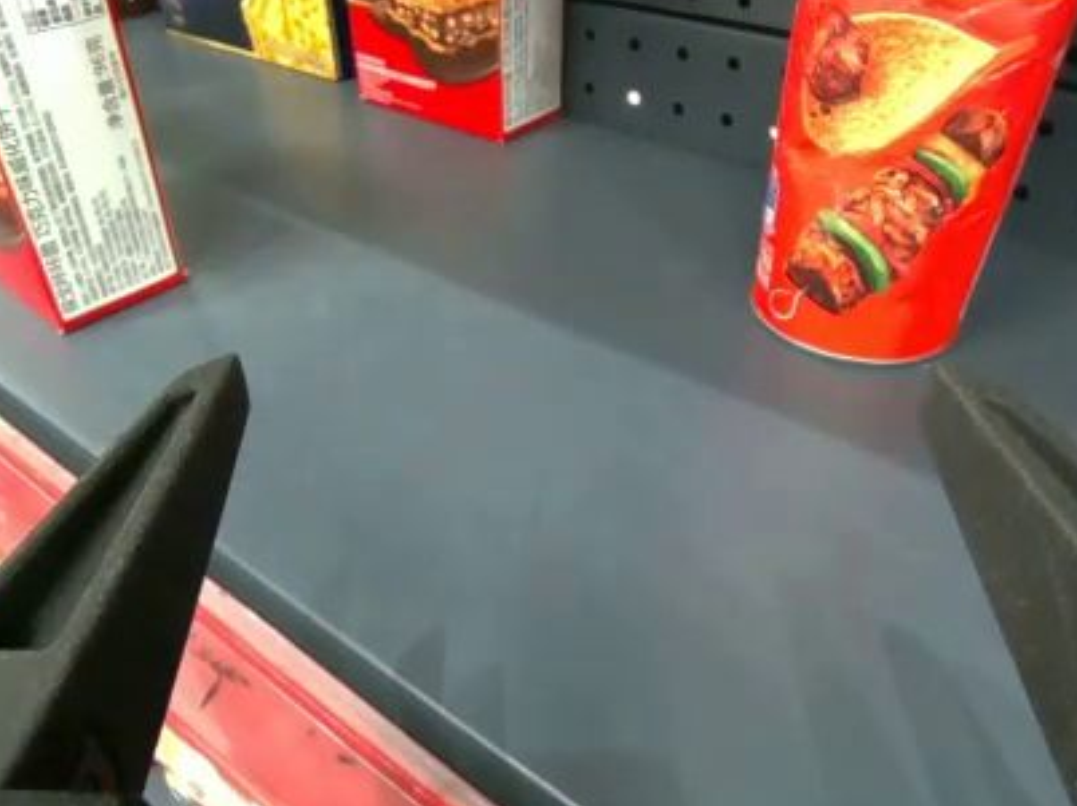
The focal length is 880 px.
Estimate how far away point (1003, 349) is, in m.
0.314
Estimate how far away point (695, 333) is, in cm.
31.8
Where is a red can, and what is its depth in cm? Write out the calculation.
Pixel: (893, 151)
Edge pixels: (780, 107), (1024, 156)
Apparent size = √((1024 - 780)² + (156 - 107)²) = 249 px
Real size ≈ 7.4 cm
Distance from the camera = focal length × real size / apparent size = 880 × 7.4 / 249 = 26.2 cm
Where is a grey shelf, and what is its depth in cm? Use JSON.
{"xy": [558, 550], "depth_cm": 24.3}
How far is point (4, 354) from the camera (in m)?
0.307
